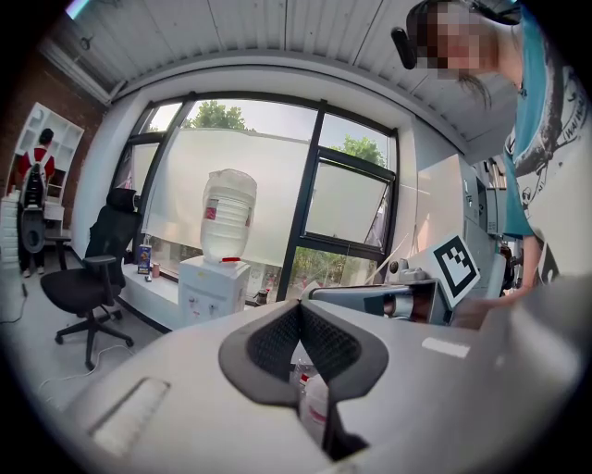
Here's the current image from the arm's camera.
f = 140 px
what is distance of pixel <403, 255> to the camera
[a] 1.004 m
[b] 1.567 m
[a] 1.004 m

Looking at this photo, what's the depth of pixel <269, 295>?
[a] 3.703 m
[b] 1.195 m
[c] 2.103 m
[b] 1.195 m

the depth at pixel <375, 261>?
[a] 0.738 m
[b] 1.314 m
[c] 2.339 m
[b] 1.314 m

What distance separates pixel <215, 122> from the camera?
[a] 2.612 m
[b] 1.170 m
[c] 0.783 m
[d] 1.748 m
[b] 1.170 m

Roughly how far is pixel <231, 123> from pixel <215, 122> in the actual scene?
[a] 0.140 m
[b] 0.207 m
[b] 0.207 m

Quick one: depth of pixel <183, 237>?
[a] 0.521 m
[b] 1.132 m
[b] 1.132 m

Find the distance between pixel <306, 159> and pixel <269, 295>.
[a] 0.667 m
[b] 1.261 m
[b] 1.261 m

